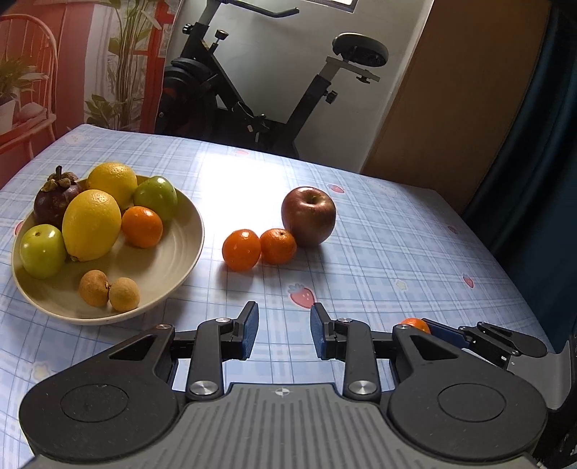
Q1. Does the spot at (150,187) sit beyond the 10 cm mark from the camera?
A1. Yes

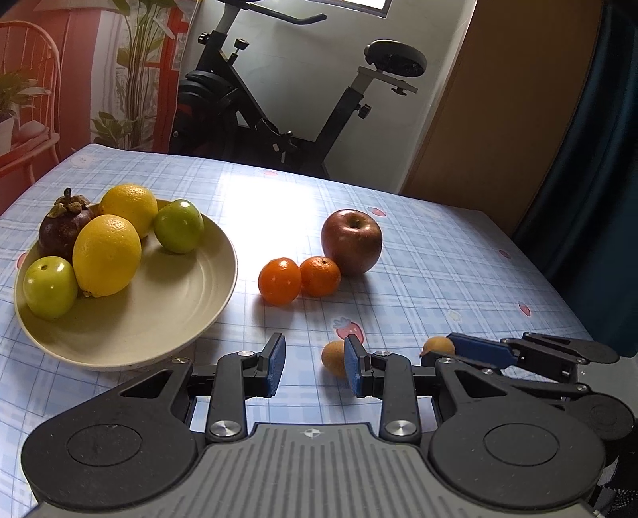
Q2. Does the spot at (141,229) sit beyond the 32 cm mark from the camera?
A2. No

